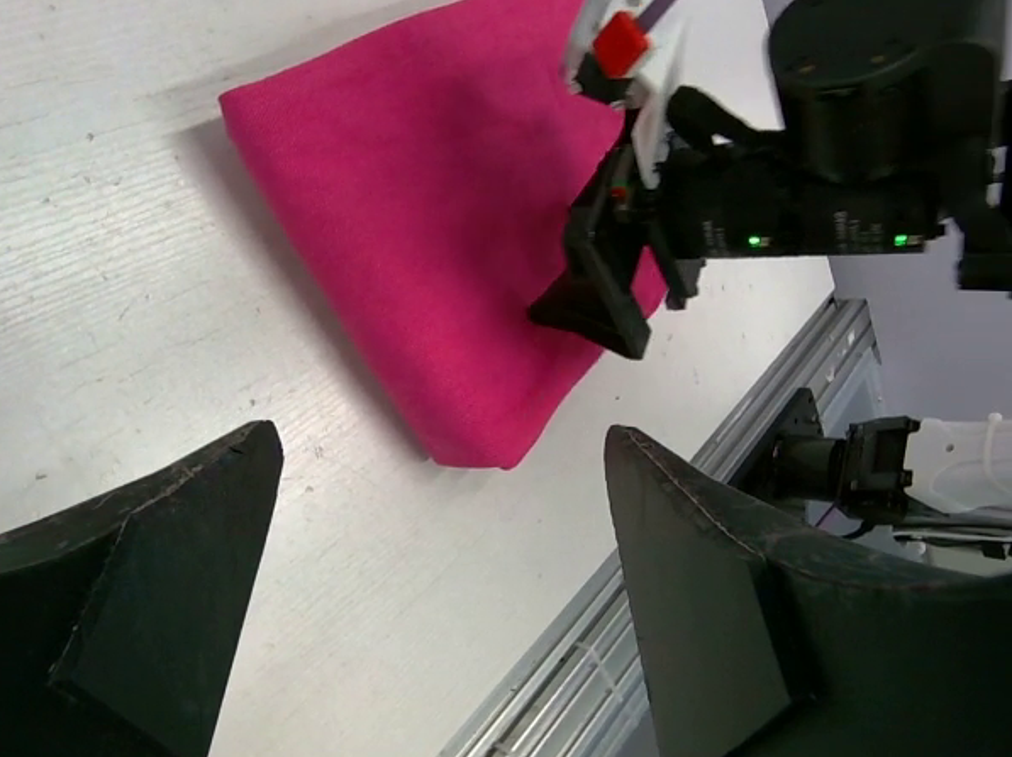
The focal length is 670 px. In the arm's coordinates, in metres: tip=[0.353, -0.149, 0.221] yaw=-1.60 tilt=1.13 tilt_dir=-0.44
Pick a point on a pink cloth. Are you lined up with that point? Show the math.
Pink cloth: pixel (421, 156)
Spot straight below the gripper: (172, 432)
Error right in the picture ~ 0.106 m
Error up in the picture ~ 0.143 m
Picture right, in the arm's axes = (cos(yaw), sin(yaw)) = (cos(-1.60), sin(-1.60)) = (-0.029, -1.000)
Picture up, in the arm's axes = (-sin(yaw), cos(yaw)) = (1.000, -0.029)
Move = error right * picture right + error up * picture up = 0.106 * (-0.029, -1.000) + 0.143 * (1.000, -0.029) = (0.140, -0.110) m
New position = tip + move = (0.353, -0.149) + (0.140, -0.110) = (0.493, -0.259) m
Distance to move = sqrt(0.140**2 + (-0.110)**2) = 0.178 m
Lined up (within 0.02 m)? 0.178 >= 0.02, so no
